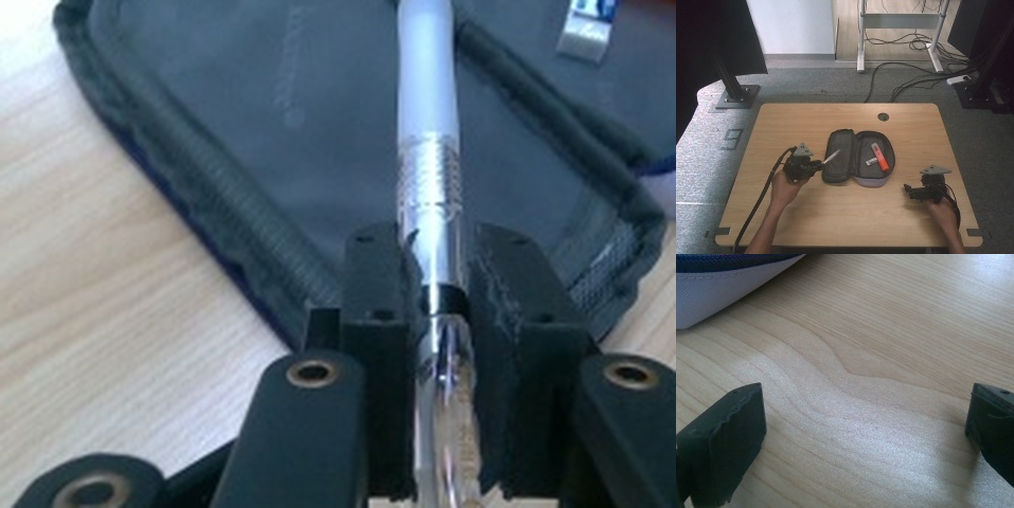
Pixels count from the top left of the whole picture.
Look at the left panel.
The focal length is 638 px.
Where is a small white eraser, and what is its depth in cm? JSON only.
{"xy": [586, 12], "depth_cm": 24.5}
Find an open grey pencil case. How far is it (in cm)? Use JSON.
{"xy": [258, 98], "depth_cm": 20.2}
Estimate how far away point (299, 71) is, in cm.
20.3
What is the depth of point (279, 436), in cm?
6.6
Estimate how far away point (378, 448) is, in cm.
8.5
